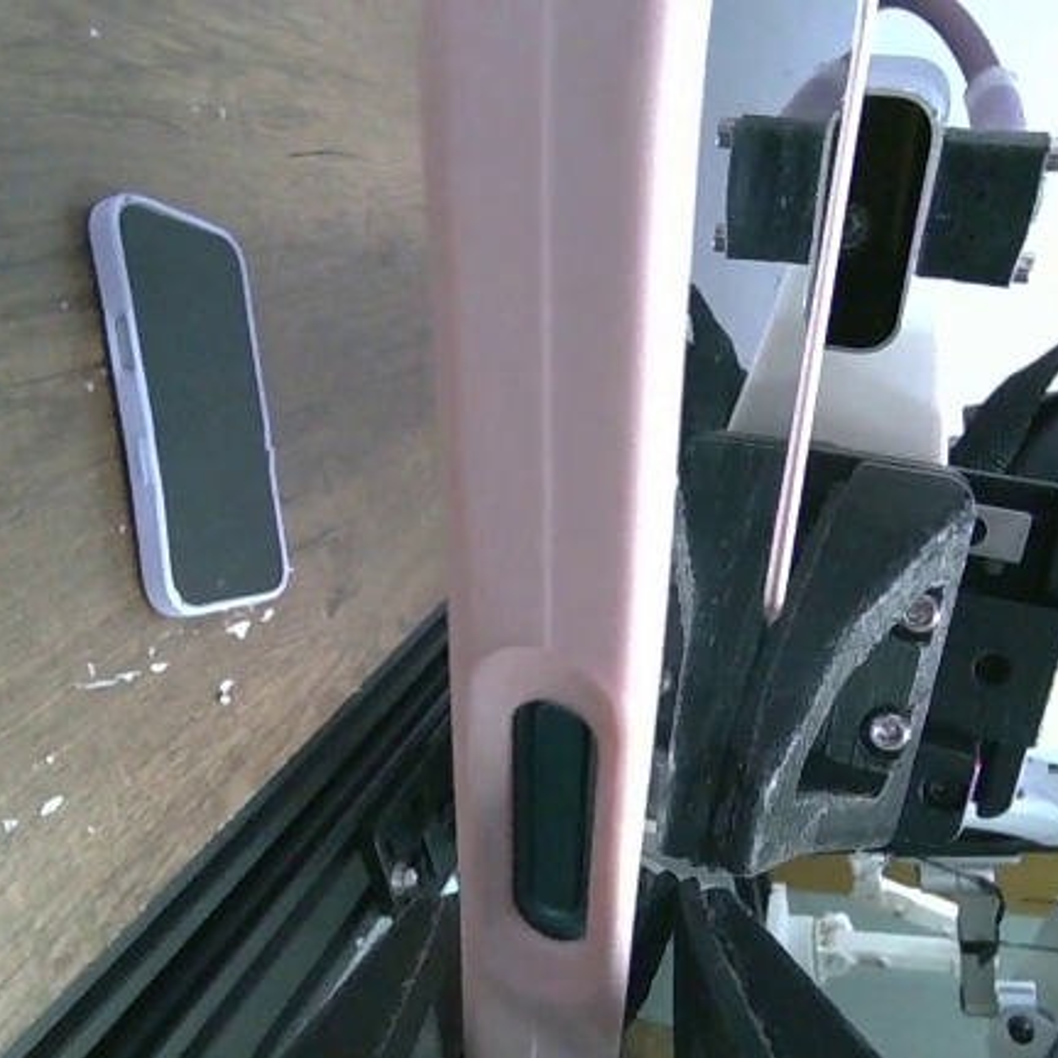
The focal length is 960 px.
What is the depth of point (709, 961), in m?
0.075
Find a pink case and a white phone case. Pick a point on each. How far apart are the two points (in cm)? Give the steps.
Pink case: pixel (562, 104), depth ≈ 4.8 cm
White phone case: pixel (131, 380), depth ≈ 33.5 cm
Offset in the image plane ≈ 16.1 cm
Depth offset = 33.5 - 4.8 = 28.7 cm
Straight-line distance = √(offset in the image plane² + depth offset²) = √(16.1² + 28.7²) = 32.9 cm
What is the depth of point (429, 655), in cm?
54.9
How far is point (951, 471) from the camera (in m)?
0.157
